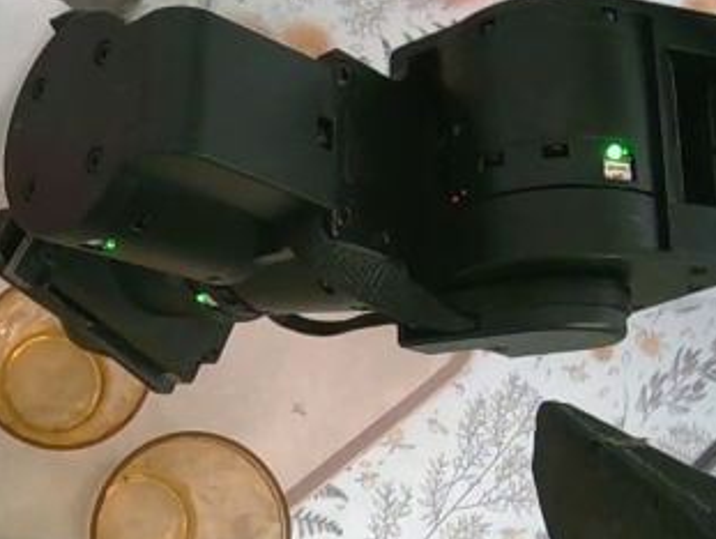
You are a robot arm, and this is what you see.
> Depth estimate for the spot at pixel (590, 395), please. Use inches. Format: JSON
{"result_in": 24.1}
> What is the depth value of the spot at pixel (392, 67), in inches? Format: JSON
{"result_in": 10.2}
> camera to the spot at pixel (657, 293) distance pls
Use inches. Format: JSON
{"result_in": 9.1}
